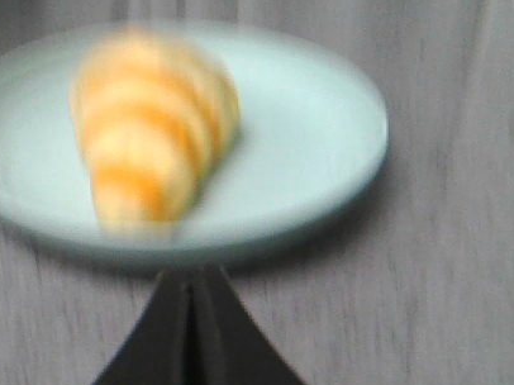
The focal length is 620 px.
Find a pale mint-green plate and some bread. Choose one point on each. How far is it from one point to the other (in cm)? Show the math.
Pale mint-green plate: pixel (308, 152), depth ≈ 31.0 cm
Bread: pixel (156, 108), depth ≈ 27.0 cm
Gap across the image ≈ 7.6 cm
Depth gap = 31.0 - 27.0 = 4.0 cm
Total distance = sqrt(gap across the image^2 + depth gap^2) = sqrt(7.6^2 + 4.0^2) = 8.6 cm
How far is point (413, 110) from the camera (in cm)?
36.0
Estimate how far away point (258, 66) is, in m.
0.374
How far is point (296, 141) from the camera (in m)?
0.320
